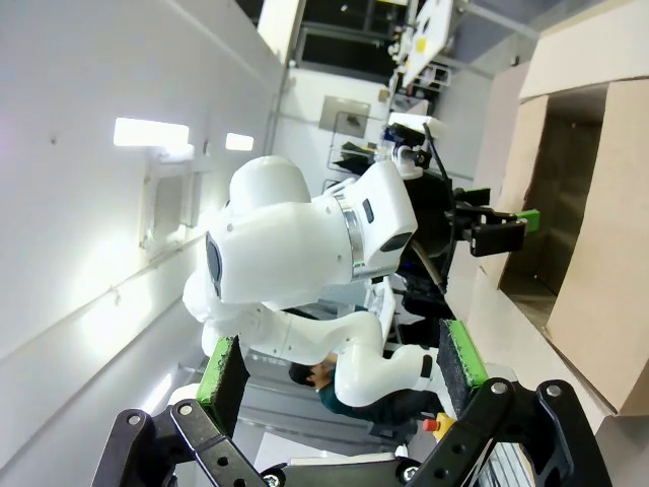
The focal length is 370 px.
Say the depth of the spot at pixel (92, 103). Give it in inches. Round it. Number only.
70

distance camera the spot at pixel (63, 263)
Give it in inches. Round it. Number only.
73

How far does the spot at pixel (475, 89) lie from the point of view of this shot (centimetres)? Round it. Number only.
324

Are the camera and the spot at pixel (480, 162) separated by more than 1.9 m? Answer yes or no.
no

